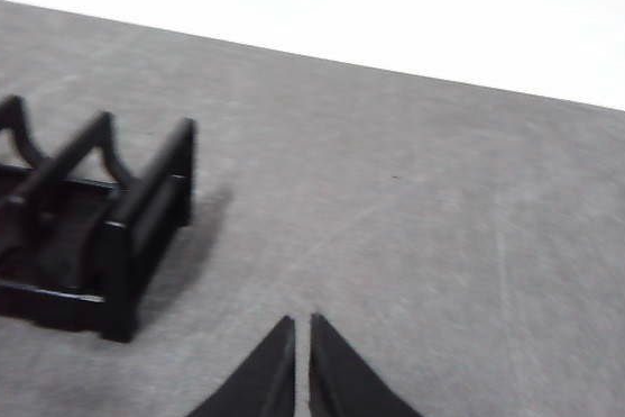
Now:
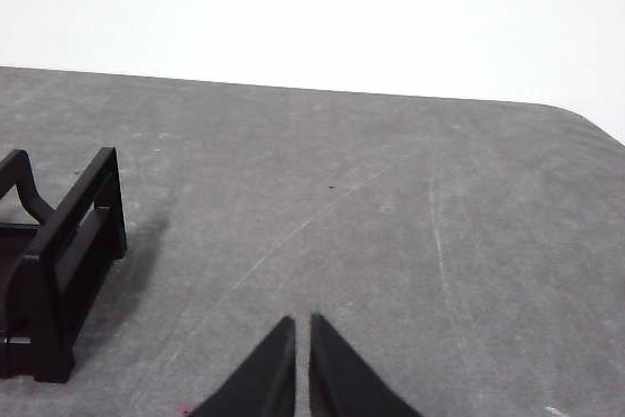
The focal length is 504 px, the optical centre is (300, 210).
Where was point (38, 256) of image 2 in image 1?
[122, 224]
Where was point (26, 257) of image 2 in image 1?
[110, 224]
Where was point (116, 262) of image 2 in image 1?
[180, 229]
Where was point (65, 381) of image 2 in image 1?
[128, 342]
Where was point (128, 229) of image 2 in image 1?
[194, 198]
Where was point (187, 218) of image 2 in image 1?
[251, 193]
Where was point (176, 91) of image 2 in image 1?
[248, 59]
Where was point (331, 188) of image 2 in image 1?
[394, 178]
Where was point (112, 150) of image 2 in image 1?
[191, 121]
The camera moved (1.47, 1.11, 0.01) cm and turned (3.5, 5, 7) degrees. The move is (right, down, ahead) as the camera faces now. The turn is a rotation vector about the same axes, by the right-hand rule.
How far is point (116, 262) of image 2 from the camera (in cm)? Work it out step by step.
Match in image 1: (180, 229)
Lens distortion: small
Corrected for the turn = (180, 229) rotated by (-3.5, -5, -7) degrees = (137, 278)
Disparity in x = 137 - 116 = 21 px
Pixels from centre = 137 - 300 = -163 px
Depth = (focal length * move right - pixels from centre * move ahead) / disparity = (504 * 1.47 - (-163) * 0.01) / 21 = (740.88 - (-1.63)) / 21 = 742.51 / 21 = 35.4 cm
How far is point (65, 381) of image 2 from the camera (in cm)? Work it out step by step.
Match in image 1: (128, 342)
Lens distortion: small
Corrected for the turn = (128, 342) rotated by (-3.5, -5, -7) degrees = (94, 405)
Disparity in x = 94 - 65 = 29 px
Pixels from centre = 94 - 300 = -206 px
Depth = (focal length * move right - pixels from centre * move ahead) / disparity = (504 * 1.47 - (-206) * 0.01) / 29 = (740.88 - (-2.06)) / 29 = 742.94 / 29 = 25.6 cm
